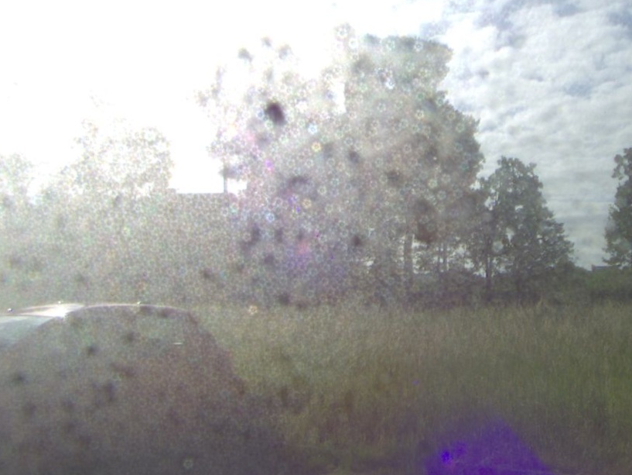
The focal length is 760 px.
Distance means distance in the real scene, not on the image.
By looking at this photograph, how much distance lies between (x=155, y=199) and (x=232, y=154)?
1787 centimetres

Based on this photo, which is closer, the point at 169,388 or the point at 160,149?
the point at 169,388

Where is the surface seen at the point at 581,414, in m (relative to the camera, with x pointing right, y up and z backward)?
(2.46, -1.57, -6.80)

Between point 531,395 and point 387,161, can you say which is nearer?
point 531,395

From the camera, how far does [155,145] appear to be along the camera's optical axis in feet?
239

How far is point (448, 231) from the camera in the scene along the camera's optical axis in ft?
172

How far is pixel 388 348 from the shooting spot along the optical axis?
865 cm

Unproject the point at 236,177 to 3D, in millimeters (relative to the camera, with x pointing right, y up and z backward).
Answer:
(-5485, 3995, -53876)

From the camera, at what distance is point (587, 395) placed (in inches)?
277

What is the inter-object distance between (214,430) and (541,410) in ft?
10.4

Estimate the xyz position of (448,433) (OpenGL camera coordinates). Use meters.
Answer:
(1.23, -1.75, -6.89)

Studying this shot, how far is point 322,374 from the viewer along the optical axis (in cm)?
869

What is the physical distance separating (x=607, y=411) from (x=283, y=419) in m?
3.37

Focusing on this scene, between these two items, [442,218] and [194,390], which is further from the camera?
[442,218]

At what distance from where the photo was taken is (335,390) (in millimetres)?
8178

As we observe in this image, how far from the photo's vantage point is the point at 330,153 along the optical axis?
52143 mm

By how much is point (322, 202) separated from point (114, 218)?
921 inches

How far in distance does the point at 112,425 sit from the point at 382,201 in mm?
45906

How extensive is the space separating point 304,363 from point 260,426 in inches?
97.4

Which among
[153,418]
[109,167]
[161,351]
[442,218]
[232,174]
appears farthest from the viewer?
[109,167]

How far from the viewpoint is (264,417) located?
8.13 meters

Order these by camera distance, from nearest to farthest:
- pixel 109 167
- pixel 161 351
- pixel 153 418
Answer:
pixel 153 418
pixel 161 351
pixel 109 167

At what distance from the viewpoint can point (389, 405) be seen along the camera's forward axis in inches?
298
